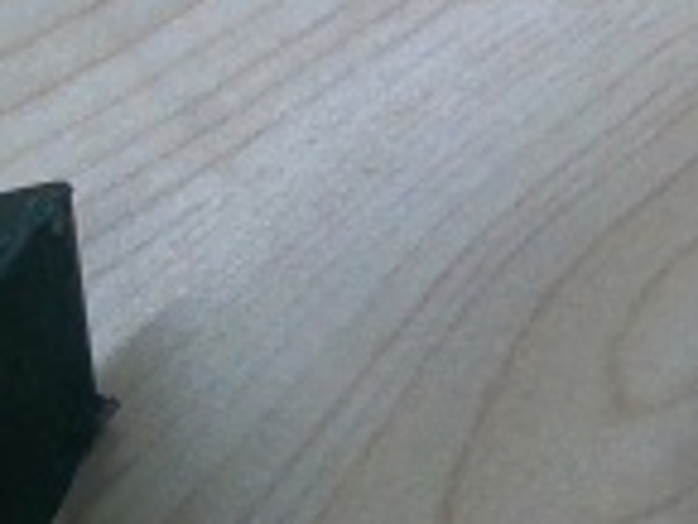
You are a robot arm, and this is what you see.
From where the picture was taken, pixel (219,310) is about 114 mm away.
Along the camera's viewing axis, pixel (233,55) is 125 mm out.
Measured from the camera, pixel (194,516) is 106 mm away.
